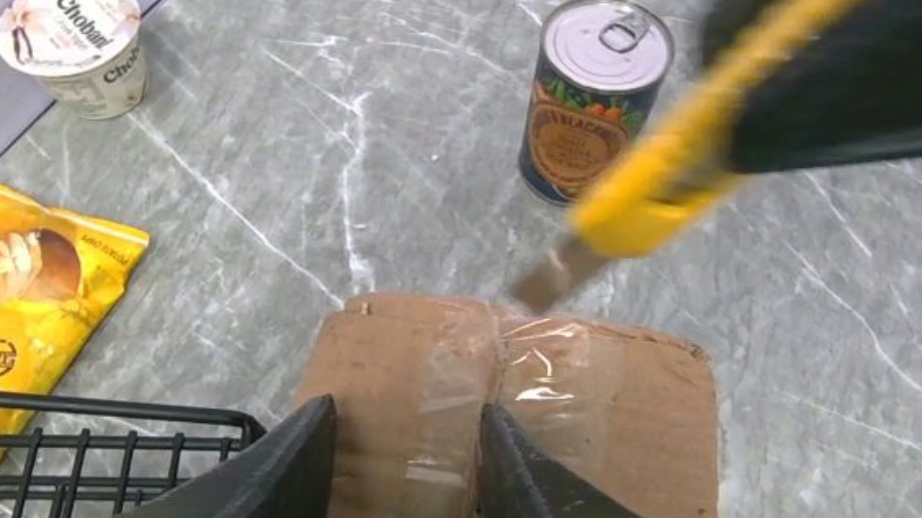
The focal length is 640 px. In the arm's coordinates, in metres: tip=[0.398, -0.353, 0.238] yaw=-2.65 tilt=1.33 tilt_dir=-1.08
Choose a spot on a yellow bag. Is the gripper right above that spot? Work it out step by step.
Yellow bag: pixel (18, 278)
Going straight down, the gripper lands at: (407, 419)
Offset right in the image ~ -0.251 m
Offset up in the image ~ 0.150 m
Image right, in the arm's axes = (cos(yaw), sin(yaw)) = (cos(-2.65), sin(-2.65)) = (-0.882, -0.472)
Image up, in the arm's axes = (-sin(yaw), cos(yaw)) = (0.472, -0.882)
Move = offset right * image right + offset up * image up = -0.251 * (-0.882, -0.472) + 0.150 * (0.472, -0.882) = (0.292, -0.014) m
New position = tip + move = (0.398, -0.353) + (0.292, -0.014) = (0.690, -0.367) m
Distance to move = sqrt(0.292**2 + (-0.014)**2) = 0.292 m
Lined up (within 0.02 m)? 0.292 >= 0.02, so no
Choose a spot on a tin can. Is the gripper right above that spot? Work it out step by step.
Tin can: pixel (607, 51)
Going straight down, the gripper lands at: (407, 419)
Offset right in the image ~ 0.099 m
Offset up in the image ~ 0.253 m
Image right, in the arm's axes = (cos(yaw), sin(yaw)) = (cos(-2.65), sin(-2.65)) = (-0.882, -0.472)
Image up, in the arm's axes = (-sin(yaw), cos(yaw)) = (0.472, -0.882)
Move = offset right * image right + offset up * image up = 0.099 * (-0.882, -0.472) + 0.253 * (0.472, -0.882) = (0.032, -0.270) m
New position = tip + move = (0.398, -0.353) + (0.032, -0.270) = (0.430, -0.623) m
Distance to move = sqrt(0.032**2 + (-0.270)**2) = 0.272 m
Lined up (within 0.02 m)? 0.272 >= 0.02, so no
